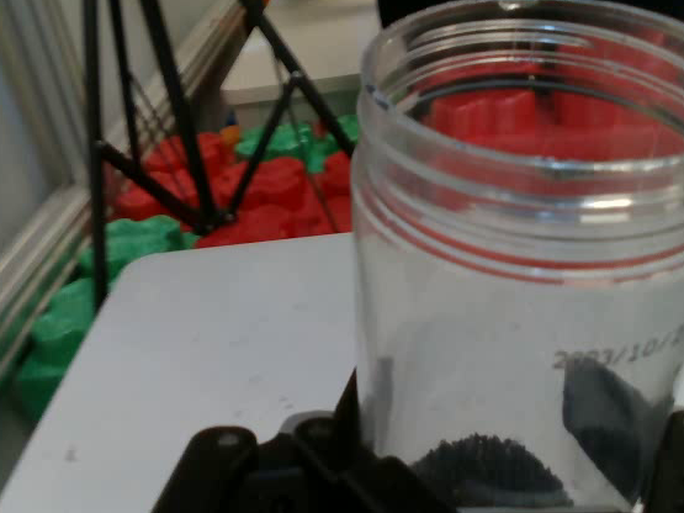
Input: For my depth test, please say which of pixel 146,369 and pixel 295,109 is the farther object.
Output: pixel 295,109
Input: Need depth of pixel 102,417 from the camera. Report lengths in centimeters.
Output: 58.3
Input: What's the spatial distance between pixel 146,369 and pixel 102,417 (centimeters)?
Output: 5.9
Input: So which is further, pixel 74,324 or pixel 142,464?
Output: pixel 74,324
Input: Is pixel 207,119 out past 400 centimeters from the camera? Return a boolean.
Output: false
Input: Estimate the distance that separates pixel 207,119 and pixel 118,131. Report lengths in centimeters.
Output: 48.6
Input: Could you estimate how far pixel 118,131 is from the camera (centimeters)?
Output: 119.6
